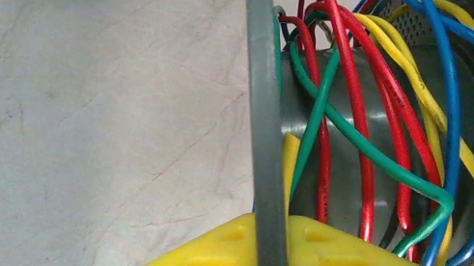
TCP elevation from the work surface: 0.234 m
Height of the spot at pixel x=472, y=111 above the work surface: 0.238 m
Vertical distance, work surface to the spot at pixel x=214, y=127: 0.000 m
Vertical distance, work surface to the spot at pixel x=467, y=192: 0.238 m
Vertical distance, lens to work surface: 0.326 m
